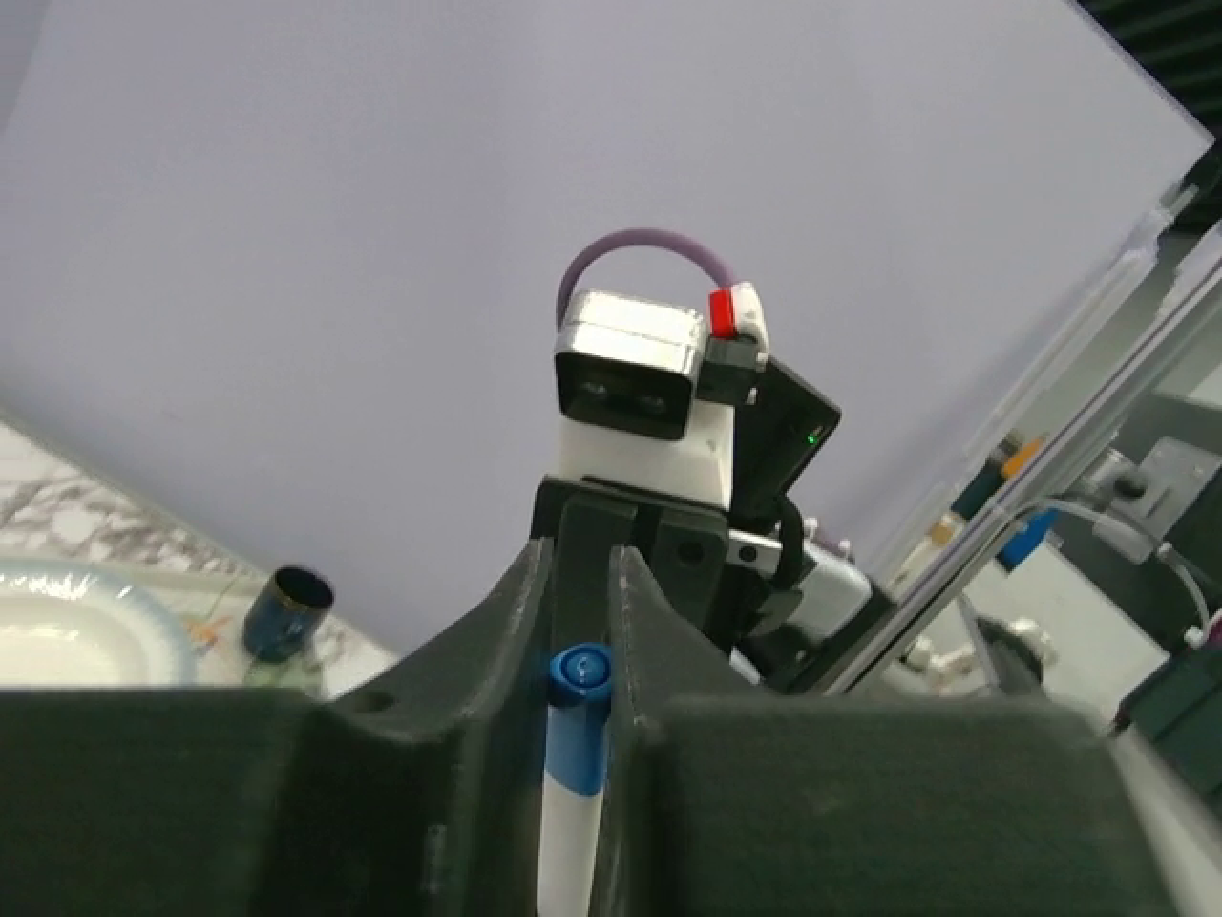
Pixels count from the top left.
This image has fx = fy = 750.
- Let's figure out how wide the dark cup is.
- 6.0 cm.
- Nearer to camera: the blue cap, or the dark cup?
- The blue cap.
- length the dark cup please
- 9.7 cm.
